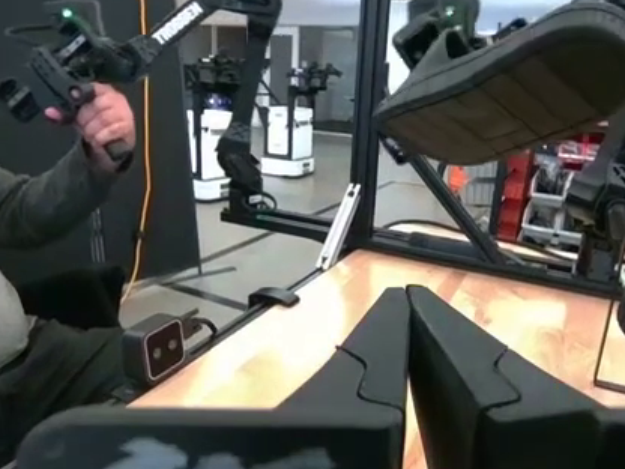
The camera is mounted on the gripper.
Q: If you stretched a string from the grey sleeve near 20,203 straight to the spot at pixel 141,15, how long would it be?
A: 202.7 cm
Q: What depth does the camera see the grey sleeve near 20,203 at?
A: 72.7 cm
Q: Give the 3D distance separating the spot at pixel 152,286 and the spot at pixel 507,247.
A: 230.7 cm
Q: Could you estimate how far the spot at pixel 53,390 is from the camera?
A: 69.9 cm
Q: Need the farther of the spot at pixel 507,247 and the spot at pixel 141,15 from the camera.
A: the spot at pixel 141,15
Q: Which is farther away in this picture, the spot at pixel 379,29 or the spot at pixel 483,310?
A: the spot at pixel 379,29
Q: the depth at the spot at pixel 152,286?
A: 274.4 cm
